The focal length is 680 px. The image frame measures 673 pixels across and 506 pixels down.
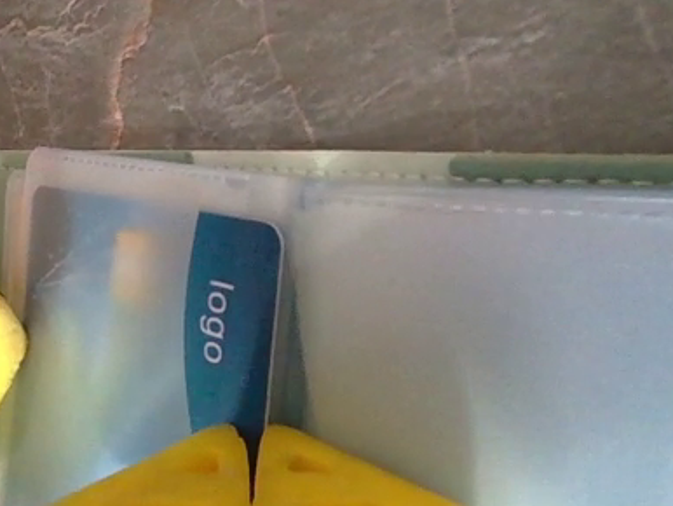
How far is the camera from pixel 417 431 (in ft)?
0.27

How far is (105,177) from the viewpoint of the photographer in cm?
10.8

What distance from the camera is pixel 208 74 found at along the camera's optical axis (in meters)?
0.10

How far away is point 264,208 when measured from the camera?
9.1cm

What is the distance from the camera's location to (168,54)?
106 millimetres

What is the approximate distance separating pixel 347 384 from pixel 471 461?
17mm

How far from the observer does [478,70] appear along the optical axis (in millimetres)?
81

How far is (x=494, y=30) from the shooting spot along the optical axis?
0.08m

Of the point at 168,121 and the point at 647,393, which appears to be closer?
the point at 647,393

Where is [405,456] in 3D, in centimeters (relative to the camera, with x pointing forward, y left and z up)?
(8.4, -0.8, -2.4)

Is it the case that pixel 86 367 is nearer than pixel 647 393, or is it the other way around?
pixel 647 393

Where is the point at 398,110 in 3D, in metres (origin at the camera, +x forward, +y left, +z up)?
(0.087, -0.008, 0.018)

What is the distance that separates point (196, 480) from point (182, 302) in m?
0.03

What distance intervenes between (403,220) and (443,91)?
1.7 cm

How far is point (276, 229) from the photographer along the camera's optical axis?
89 mm

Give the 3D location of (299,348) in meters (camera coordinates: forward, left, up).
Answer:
(0.091, 0.005, -0.012)

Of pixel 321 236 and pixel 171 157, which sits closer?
pixel 321 236

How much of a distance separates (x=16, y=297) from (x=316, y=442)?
7.2 centimetres

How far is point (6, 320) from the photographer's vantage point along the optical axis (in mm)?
110

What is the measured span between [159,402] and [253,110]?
1.84 inches

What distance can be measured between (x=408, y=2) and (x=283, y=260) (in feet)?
0.12
